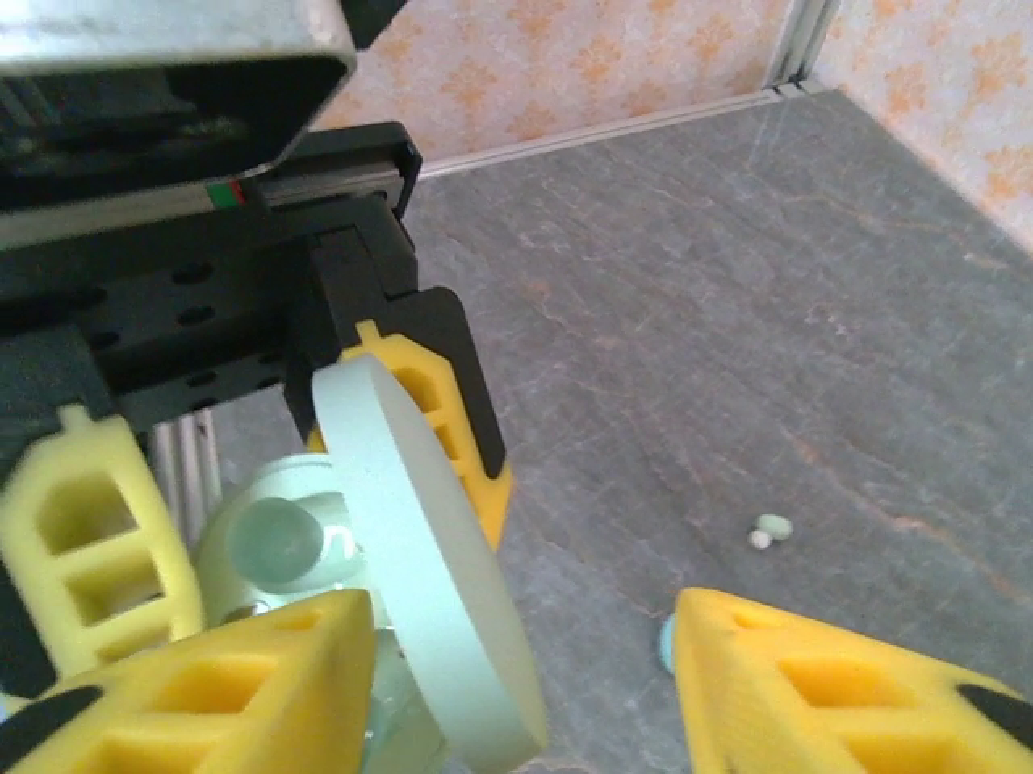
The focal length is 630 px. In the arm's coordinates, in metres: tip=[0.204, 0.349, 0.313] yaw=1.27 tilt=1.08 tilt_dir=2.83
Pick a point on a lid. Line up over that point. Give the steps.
Lid: pixel (436, 573)
Spot straight below the gripper: (515, 770)
Error right in the picture ~ -0.010 m
Error up in the picture ~ -0.001 m
Picture right, in the arm's axes = (cos(yaw), sin(yaw)) = (cos(1.27), sin(1.27)) = (0.296, 0.955)
Picture up, in the arm's axes = (-sin(yaw), cos(yaw)) = (-0.955, 0.296)
Move = error right * picture right + error up * picture up = -0.010 * (0.296, 0.955) + (-0.001) * (-0.955, 0.296) = (-0.002, -0.010) m
New position = tip + move = (0.204, 0.349) + (-0.002, -0.010) = (0.202, 0.339) m
Length of the move = sqrt((-0.002)**2 + (-0.010)**2) = 0.010 m
Lined up to begin with (within 0.02 m)? 0.010 < 0.02, so yes
